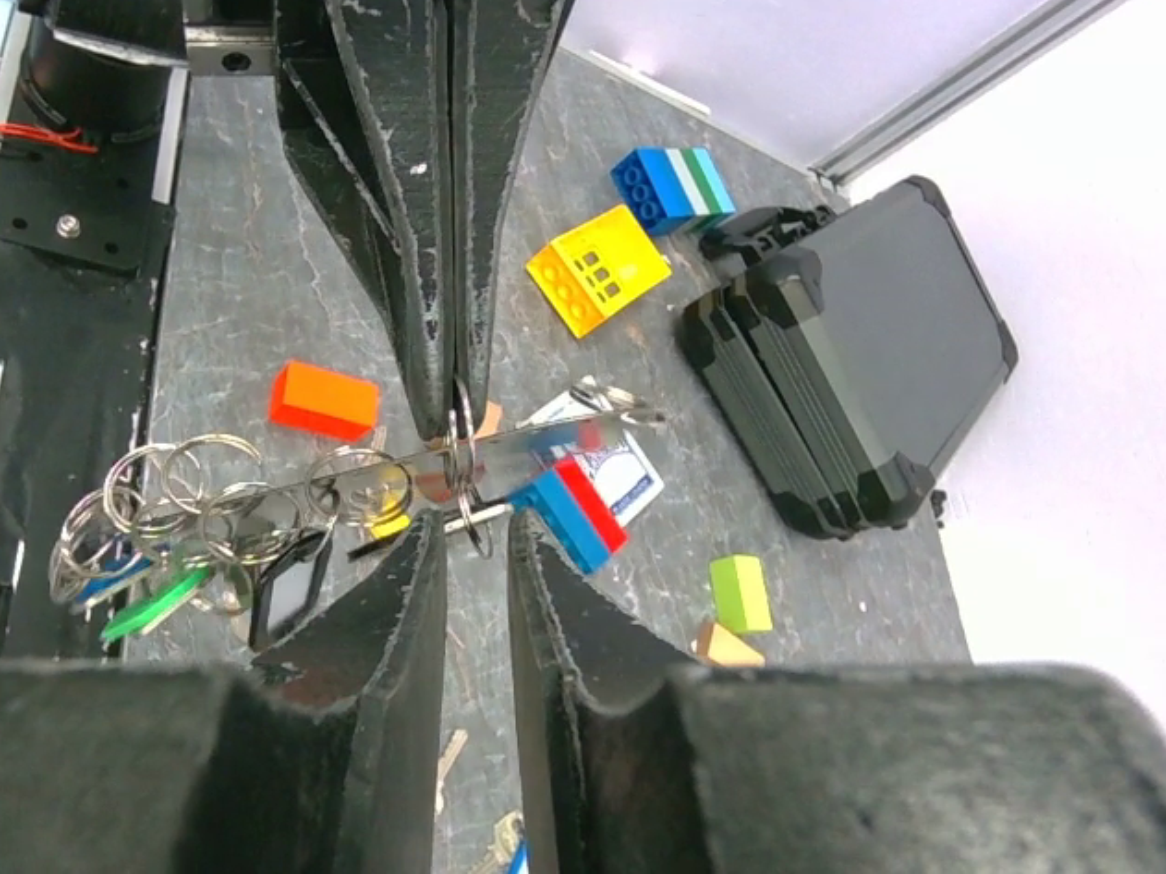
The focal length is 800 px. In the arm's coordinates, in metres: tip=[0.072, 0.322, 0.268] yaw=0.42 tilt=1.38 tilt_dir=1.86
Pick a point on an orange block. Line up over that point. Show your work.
Orange block: at (324, 401)
Spot straight below the gripper: (165, 690)
Error right in the picture ≈ 0.049 m
Error up in the picture ≈ 0.144 m
Picture right, in the arm's axes = (cos(yaw), sin(yaw)) = (cos(0.42), sin(0.42)) = (0.913, 0.408)
Picture up, in the arm's axes = (-sin(yaw), cos(yaw)) = (-0.408, 0.913)
Move = error right · picture right + error up · picture up = 0.049 · (0.913, 0.408) + 0.144 · (-0.408, 0.913) = (-0.014, 0.151) m
Goal = tip + move = (0.072, 0.322) + (-0.014, 0.151) = (0.058, 0.473) m
Length of the move = √((-0.014)² + 0.151²) = 0.152 m
Already lined up (within 0.02 m)? 0.152 ≥ 0.02, so no
